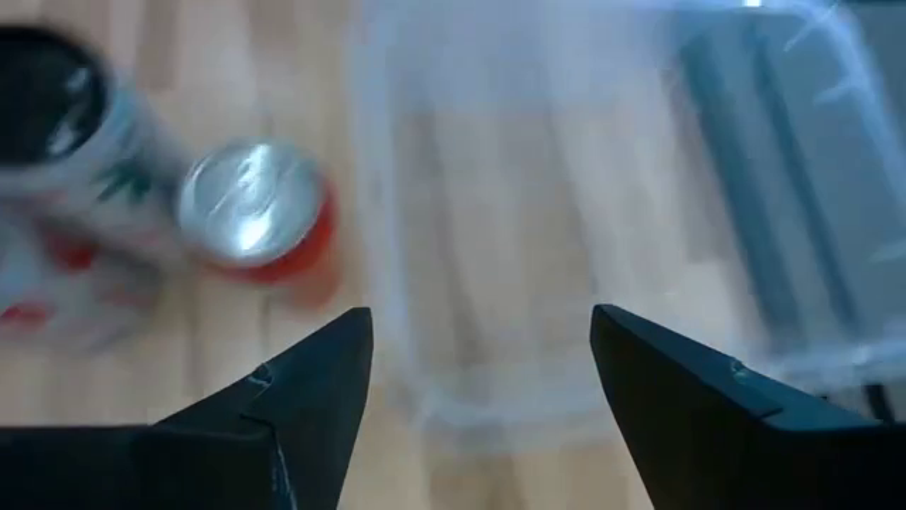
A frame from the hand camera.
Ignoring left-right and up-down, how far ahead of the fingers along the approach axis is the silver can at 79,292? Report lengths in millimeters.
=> Approx. 90 mm.
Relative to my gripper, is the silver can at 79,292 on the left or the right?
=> Left, I think.
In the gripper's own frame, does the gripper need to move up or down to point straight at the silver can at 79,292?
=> Move down.
